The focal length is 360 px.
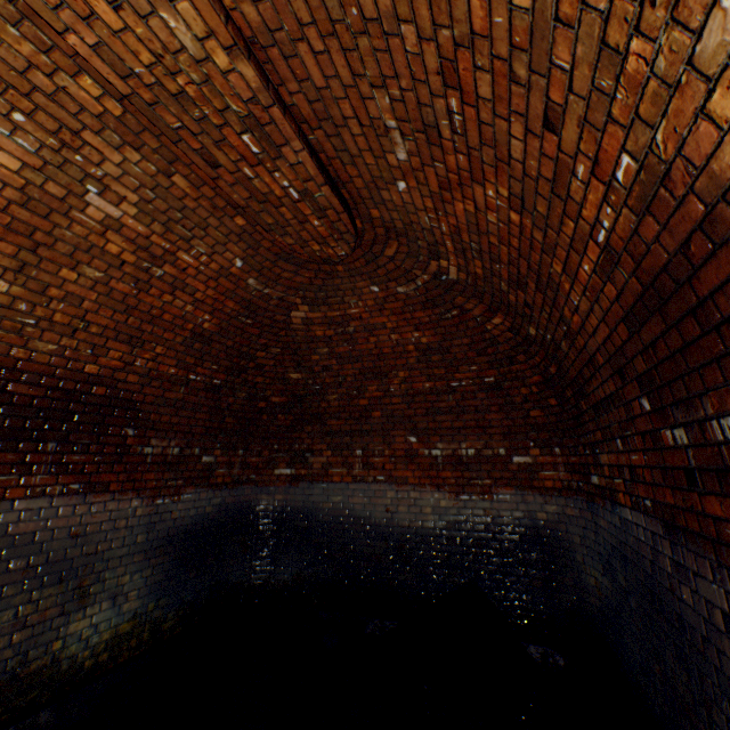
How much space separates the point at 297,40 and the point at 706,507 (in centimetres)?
289

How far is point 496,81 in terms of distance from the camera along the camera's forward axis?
5.01 feet

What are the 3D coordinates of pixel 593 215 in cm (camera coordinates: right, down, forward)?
(101, -66, 162)

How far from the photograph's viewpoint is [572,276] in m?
2.15

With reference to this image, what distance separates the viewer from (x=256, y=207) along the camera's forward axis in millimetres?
3072

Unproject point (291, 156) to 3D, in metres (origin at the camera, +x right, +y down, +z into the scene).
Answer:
(-0.52, -1.46, 2.56)

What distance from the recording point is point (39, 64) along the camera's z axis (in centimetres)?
201

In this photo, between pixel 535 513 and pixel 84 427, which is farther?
pixel 535 513

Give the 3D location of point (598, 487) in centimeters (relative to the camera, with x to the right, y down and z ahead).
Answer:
(210, 110, 329)

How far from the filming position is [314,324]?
16.4ft

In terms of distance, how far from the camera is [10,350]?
2879 millimetres

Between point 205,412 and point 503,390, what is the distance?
3.88 m

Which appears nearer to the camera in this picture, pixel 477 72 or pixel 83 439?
pixel 477 72

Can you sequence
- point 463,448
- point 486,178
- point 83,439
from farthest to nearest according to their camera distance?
point 463,448 > point 83,439 > point 486,178

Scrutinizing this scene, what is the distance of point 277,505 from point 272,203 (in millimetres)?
4374

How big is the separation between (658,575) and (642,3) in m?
2.64

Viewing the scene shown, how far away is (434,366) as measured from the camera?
4.89 metres

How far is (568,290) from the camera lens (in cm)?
231

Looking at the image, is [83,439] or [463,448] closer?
[83,439]

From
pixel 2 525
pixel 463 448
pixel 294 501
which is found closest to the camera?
pixel 2 525

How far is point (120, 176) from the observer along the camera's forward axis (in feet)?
8.75

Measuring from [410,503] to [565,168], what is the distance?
4.36 metres

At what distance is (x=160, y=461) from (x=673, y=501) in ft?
15.1
